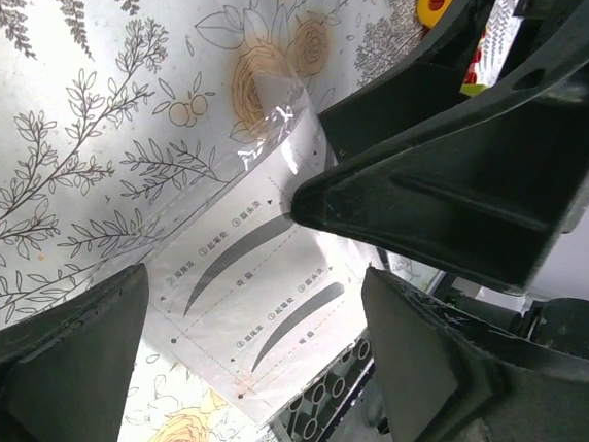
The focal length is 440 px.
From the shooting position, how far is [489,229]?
15.1cm

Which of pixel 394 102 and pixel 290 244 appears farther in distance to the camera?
pixel 394 102

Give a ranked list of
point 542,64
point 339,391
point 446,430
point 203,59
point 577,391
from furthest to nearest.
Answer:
point 339,391 → point 203,59 → point 542,64 → point 446,430 → point 577,391

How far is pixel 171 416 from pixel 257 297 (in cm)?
8.4

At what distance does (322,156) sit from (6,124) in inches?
4.03

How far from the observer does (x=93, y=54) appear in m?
0.140

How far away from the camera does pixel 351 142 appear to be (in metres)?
0.214

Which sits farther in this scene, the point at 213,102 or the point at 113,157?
the point at 213,102

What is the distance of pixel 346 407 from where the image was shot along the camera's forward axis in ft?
1.058

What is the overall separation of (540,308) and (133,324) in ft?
1.191

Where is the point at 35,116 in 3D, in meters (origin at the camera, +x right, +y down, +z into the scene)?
(-0.079, -0.032, 0.130)

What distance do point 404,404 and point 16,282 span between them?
4.76 inches

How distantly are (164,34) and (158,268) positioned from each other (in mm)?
86

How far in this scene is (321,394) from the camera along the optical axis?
0.926 feet

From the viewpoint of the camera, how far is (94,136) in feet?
0.476

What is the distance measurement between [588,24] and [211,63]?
125 millimetres

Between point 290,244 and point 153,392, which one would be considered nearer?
point 290,244

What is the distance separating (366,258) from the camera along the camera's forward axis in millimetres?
177

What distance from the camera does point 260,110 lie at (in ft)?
0.667

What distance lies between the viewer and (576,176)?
0.432 ft

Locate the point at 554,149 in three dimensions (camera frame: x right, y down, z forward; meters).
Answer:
(0.078, -0.021, 0.138)

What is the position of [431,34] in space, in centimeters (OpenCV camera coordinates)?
(6.2, -8.5, 20.5)

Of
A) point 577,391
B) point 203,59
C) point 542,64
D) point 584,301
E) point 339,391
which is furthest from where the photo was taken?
point 584,301
